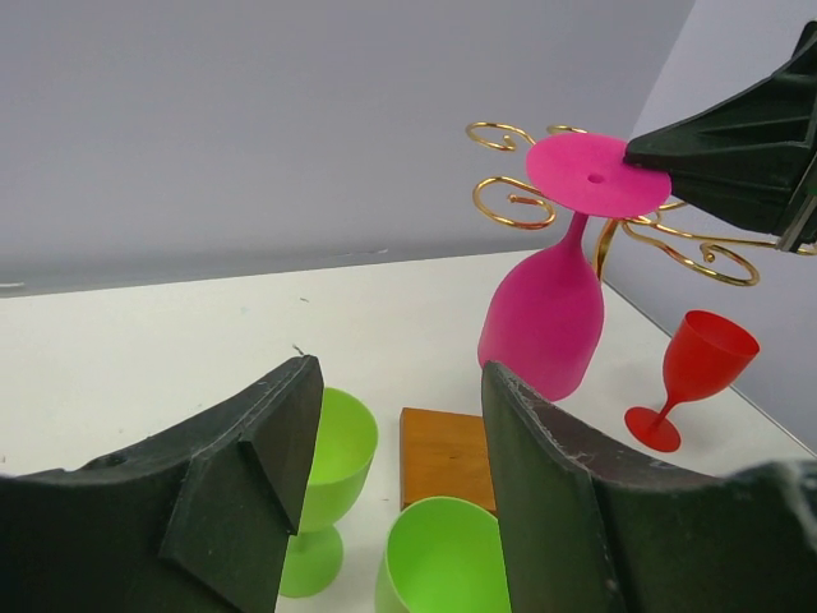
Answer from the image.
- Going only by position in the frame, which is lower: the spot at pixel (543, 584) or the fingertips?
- In the frame, the spot at pixel (543, 584) appears lower than the fingertips.
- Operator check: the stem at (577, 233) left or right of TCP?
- My answer: right.
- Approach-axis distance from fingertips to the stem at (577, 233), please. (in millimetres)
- Estimated 153mm.
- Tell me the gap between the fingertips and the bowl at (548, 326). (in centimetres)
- Approximately 19cm.
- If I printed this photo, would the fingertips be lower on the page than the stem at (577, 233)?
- Yes.
